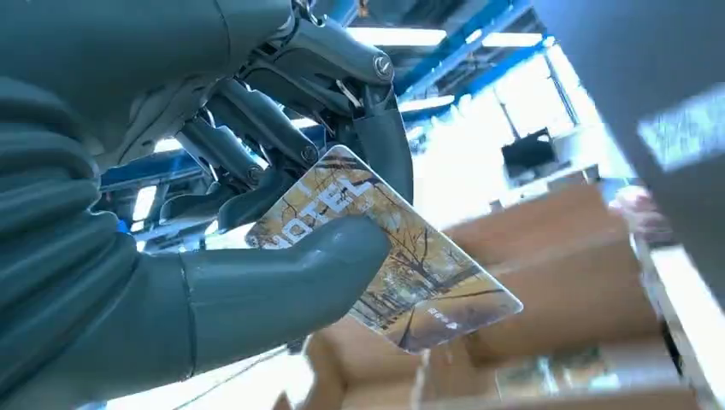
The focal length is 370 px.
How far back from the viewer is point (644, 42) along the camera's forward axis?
195 millimetres

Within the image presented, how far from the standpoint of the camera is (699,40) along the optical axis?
0.181m

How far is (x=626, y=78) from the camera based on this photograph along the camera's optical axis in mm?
205

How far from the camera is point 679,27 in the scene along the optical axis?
0.606ft

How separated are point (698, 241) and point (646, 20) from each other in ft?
0.410

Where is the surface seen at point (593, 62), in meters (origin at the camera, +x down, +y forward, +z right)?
(-0.087, 0.213, 0.130)

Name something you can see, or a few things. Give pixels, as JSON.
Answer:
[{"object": "cardboard box", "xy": [555, 257]}, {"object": "card", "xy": [402, 257]}]

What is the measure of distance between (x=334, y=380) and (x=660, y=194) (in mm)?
230

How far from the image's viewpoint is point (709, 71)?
0.599 feet

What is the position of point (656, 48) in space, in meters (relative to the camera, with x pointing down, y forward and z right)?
(-0.087, 0.193, 0.150)

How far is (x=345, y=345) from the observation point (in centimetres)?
24.3

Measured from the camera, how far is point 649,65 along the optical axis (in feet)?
0.646

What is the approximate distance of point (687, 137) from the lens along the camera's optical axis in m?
0.196
